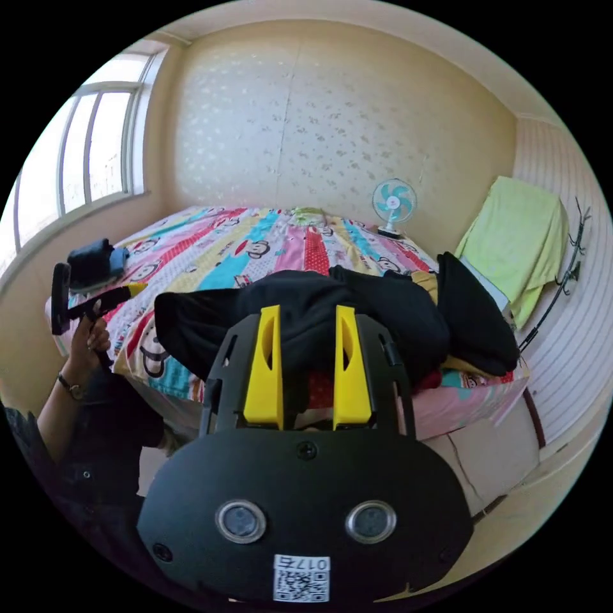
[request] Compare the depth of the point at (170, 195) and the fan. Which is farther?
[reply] the point at (170, 195)
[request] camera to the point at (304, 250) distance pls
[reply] 80.1 cm
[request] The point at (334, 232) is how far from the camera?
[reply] 112.6 cm
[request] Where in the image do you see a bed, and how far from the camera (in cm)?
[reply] (255, 246), 79.3 cm
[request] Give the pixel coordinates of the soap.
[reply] can't see any soap
